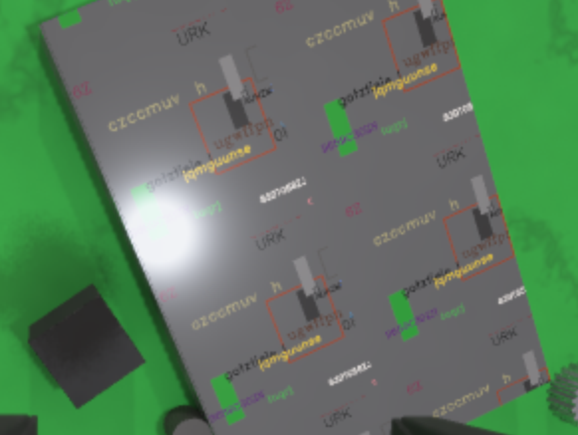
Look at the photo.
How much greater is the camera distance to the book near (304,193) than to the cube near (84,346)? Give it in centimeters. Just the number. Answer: 4.7
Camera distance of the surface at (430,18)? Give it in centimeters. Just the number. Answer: 32.4
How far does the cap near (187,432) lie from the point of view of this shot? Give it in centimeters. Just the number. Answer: 29.3
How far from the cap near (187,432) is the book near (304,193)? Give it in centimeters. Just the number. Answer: 12.0
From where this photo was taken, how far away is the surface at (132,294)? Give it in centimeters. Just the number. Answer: 30.1
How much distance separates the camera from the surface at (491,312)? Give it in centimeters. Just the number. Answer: 34.5
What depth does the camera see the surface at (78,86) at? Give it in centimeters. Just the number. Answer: 26.7
